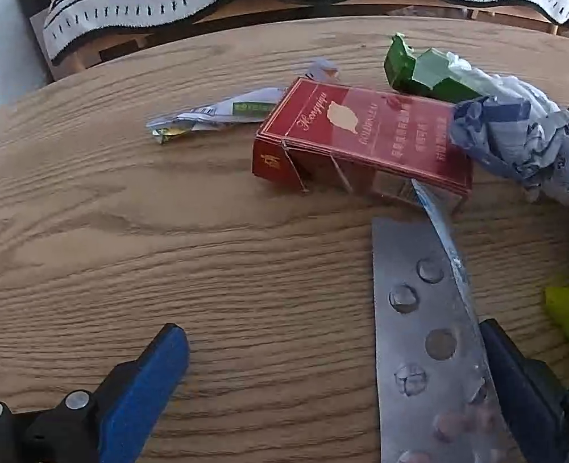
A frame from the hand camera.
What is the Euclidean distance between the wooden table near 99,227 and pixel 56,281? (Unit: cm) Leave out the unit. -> 3.5
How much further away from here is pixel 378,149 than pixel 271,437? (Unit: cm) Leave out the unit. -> 3.1
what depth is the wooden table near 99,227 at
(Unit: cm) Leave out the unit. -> 15.6
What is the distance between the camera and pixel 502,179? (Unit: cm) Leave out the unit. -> 14.7
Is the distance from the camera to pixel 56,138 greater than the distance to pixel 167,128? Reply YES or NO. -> YES.
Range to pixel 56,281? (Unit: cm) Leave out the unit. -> 14.1
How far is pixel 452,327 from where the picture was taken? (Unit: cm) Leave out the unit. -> 11.0
